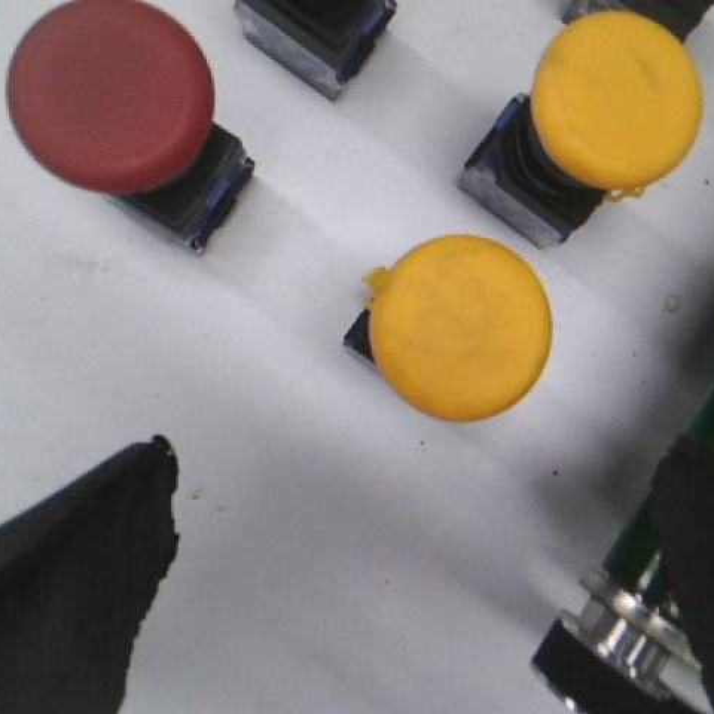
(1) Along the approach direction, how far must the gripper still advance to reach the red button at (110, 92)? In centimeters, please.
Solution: 5.2 centimeters
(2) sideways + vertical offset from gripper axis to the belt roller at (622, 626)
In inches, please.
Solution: Right: 1.7 inches and down: 1.7 inches
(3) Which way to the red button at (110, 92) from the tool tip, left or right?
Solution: Left
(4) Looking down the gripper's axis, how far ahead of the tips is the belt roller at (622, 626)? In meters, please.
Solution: 0.027 meters
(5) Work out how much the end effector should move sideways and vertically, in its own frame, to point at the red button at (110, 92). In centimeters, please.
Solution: Left: 5.9 centimeters and up: 6.4 centimeters
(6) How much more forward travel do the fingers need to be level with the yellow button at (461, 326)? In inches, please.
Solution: 1.7 inches
